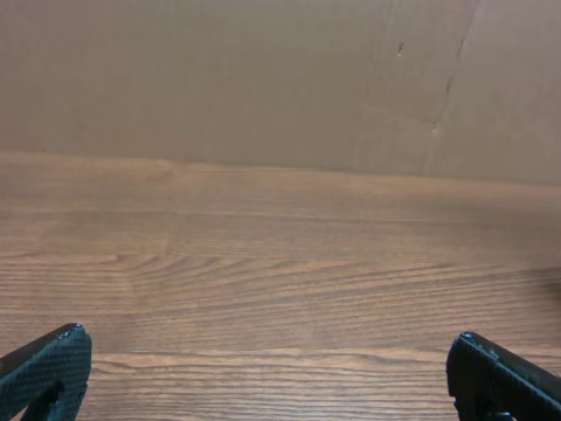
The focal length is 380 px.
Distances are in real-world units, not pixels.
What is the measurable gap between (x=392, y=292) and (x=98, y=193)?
14.76 inches

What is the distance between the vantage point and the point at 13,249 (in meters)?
0.367

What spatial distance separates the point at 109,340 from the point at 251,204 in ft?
0.862

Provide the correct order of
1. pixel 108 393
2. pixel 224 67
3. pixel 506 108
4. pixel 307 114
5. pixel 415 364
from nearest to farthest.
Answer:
pixel 108 393 → pixel 415 364 → pixel 224 67 → pixel 307 114 → pixel 506 108

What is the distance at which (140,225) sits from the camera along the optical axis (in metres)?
0.432

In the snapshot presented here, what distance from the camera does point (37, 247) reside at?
1.232ft

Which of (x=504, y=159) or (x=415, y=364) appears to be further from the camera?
(x=504, y=159)

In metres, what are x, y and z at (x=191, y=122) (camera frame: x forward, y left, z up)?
(0.577, 0.136, 0.134)

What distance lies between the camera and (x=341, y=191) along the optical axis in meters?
0.579

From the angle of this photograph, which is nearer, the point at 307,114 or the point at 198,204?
the point at 198,204

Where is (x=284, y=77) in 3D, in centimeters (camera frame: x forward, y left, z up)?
(56.8, -0.6, 19.8)

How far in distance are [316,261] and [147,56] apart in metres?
0.367

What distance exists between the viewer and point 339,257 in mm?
428

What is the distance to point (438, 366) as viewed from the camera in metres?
0.312

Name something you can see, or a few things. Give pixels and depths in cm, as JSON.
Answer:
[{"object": "brown cardboard wall", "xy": [247, 70], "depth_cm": 55.5}]

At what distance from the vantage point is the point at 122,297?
332 millimetres

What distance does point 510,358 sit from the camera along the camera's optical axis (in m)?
0.077

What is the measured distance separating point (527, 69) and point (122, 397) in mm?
724
